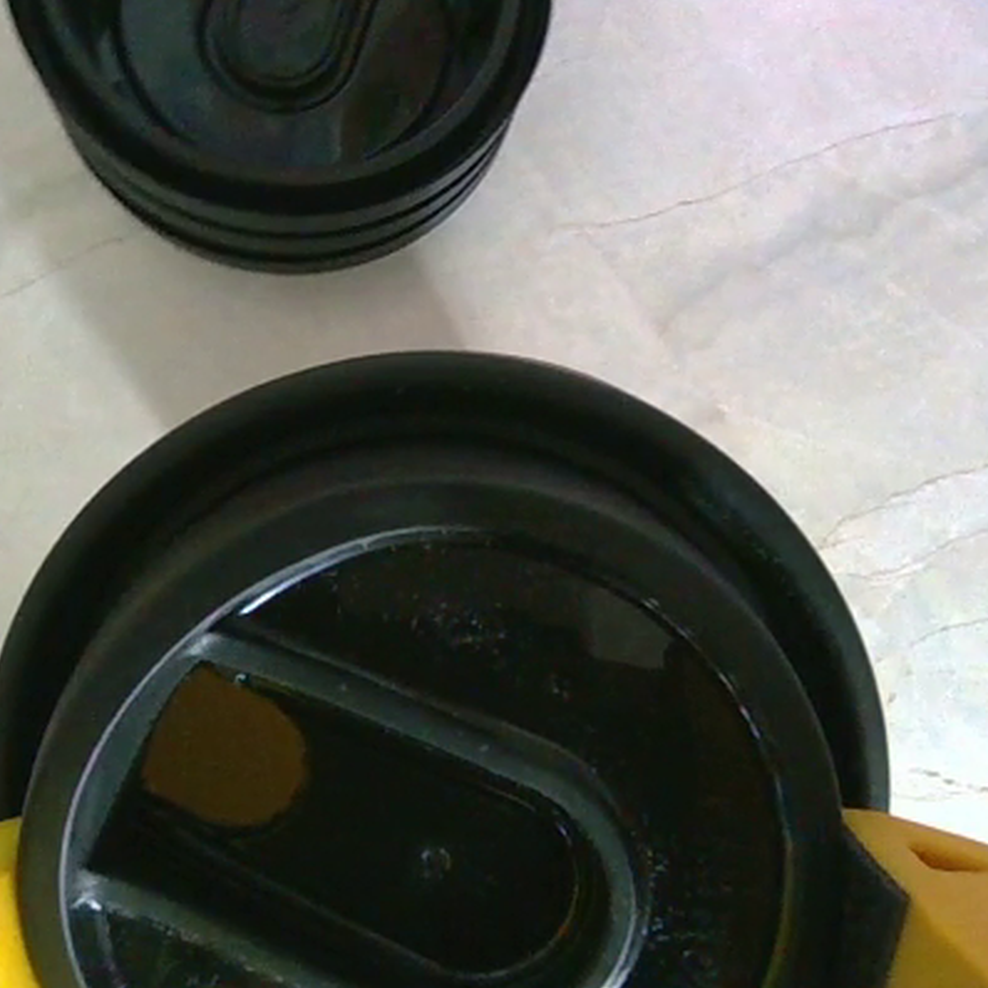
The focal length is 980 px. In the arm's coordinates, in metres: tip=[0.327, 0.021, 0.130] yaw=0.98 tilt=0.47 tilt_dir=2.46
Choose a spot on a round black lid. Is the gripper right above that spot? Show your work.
Round black lid: at (428, 755)
Going straight down, the gripper lands at: (443, 875)
Offset right in the picture ~ -0.001 m
Offset up in the picture ~ 0.015 m
Picture right, in the arm's axes = (cos(yaw), sin(yaw)) = (cos(0.98), sin(0.98)) = (0.557, 0.830)
Picture up, in the arm's axes = (-sin(yaw), cos(yaw)) = (-0.830, 0.557)
Move = offset right * picture right + offset up * picture up = -0.001 * (0.557, 0.830) + 0.015 * (-0.830, 0.557) = (-0.013, 0.008) m
New position = tip + move = (0.327, 0.021) + (-0.013, 0.008) = (0.314, 0.029) m
Length of the move = sqrt((-0.013)**2 + 0.008**2) = 0.015 m
Lined up (within 0.02 m)? 0.015 < 0.02, so yes
